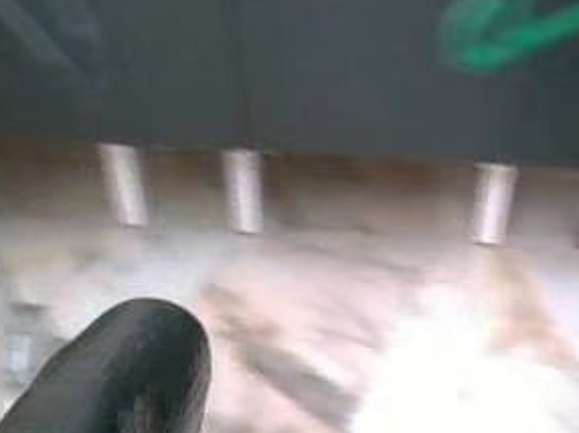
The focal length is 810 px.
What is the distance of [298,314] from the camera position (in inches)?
46.76

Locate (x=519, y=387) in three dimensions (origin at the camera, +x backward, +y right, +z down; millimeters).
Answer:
(-1049, 308, 228)

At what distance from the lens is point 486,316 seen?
1168mm

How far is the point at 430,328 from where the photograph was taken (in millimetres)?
1152

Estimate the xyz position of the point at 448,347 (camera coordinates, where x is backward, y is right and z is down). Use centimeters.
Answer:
(-111.9, 22.4, 18.3)

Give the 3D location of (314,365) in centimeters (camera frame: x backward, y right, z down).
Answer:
(-110.3, 3.7, 20.3)

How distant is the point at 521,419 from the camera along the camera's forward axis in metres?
1.002

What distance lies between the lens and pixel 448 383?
1.063 meters

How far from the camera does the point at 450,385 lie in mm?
1059

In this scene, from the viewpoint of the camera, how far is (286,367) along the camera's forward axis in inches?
43.37

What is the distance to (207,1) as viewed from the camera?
102.6 centimetres

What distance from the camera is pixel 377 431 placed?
0.999 m
